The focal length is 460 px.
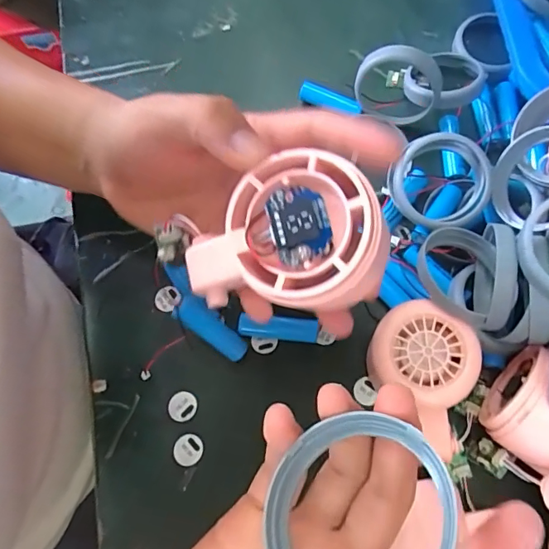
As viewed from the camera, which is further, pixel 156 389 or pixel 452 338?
pixel 156 389

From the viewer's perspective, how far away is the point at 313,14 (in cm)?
36.8

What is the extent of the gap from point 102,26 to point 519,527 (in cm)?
42.6

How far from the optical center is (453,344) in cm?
23.2

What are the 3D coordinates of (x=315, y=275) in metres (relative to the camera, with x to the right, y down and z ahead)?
(0.016, 0.000, 0.161)

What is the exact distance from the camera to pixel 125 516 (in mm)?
276

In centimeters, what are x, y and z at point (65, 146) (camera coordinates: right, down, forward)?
(-10.2, -6.6, 25.0)

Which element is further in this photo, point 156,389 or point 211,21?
point 211,21

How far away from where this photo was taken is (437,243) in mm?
259

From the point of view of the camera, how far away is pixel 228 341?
28.1 centimetres

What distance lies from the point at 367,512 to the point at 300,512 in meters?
0.024

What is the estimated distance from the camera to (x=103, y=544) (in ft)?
0.898

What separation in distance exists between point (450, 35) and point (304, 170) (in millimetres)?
267

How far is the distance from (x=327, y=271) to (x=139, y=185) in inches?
4.21

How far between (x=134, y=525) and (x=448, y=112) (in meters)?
0.324

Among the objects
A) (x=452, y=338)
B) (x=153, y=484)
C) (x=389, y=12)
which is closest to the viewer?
(x=452, y=338)

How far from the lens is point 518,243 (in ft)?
0.707

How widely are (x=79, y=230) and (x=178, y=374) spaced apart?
0.402 ft

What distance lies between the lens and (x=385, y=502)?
16.0 cm

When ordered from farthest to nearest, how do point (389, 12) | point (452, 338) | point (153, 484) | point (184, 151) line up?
point (389, 12), point (153, 484), point (452, 338), point (184, 151)

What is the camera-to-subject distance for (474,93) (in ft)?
0.983

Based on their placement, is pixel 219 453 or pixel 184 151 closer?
pixel 184 151

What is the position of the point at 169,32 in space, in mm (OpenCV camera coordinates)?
(-80, -195, 382)
